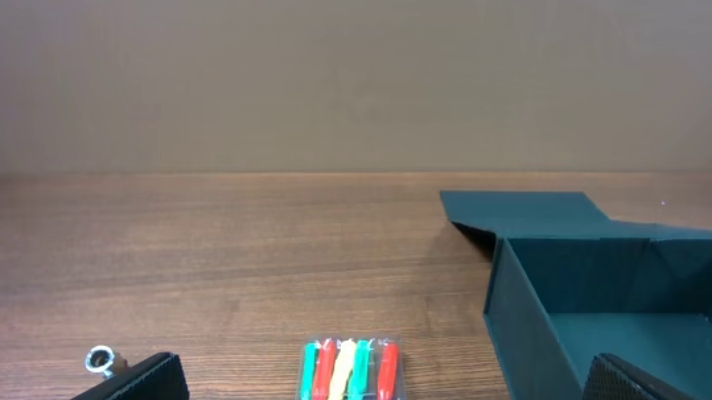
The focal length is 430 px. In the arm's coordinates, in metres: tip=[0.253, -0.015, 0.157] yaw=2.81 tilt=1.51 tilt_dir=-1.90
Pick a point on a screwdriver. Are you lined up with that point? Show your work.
Screwdriver: at (390, 351)
Where the gripper would land if lowered straight down: below the image
Error right in the image ≈ 0.007 m
Error up in the image ≈ 0.157 m
Image right, in the arm's axes = (cos(yaw), sin(yaw)) = (cos(2.81), sin(2.81)) = (-0.946, 0.326)
Image up, in the arm's axes = (-sin(yaw), cos(yaw)) = (-0.326, -0.946)
Move = error right × image right + error up × image up = 0.007 × (-0.946, 0.326) + 0.157 × (-0.326, -0.946) = (-0.058, -0.146) m
Target = tip + move = (0.253, -0.015) + (-0.058, -0.146) = (0.195, -0.161) m
Distance to move = √((-0.058)² + (-0.146)²) = 0.157 m
Lined up (within 0.02 m)? 0.157 ≥ 0.02, so no
